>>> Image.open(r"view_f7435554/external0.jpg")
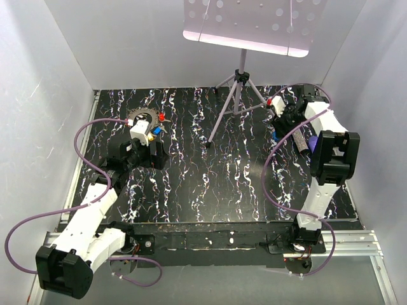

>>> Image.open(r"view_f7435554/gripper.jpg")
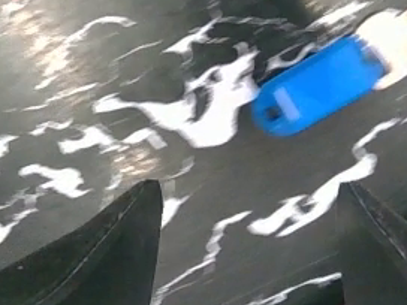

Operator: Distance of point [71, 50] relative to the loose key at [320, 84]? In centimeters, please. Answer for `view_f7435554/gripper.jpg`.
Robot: 8.7
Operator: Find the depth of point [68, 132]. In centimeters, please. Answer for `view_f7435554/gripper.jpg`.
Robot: 21.6
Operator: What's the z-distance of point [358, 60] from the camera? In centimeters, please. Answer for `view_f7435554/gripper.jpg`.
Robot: 19.8
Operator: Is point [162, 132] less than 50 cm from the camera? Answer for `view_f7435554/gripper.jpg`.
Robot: yes
